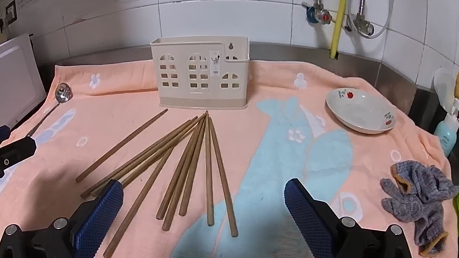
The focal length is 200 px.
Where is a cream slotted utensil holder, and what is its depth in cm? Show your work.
Pixel: (201, 74)
Edges: (155, 74), (248, 72)
Span in the image = √((248 - 155)² + (74 - 72)²) = 93 px
Actual span ≈ 18.8 cm
Depth = focal length × actual span / span in the image = 200 × 18.8 / 93 = 40.4 cm
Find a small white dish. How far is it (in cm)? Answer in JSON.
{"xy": [360, 111], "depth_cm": 36.6}
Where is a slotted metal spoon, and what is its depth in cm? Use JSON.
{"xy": [61, 95], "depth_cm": 50.3}
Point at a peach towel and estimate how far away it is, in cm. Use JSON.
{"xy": [268, 197], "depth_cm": 23.6}
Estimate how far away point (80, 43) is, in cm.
49.9
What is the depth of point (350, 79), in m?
0.41
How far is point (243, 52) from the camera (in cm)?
39.6
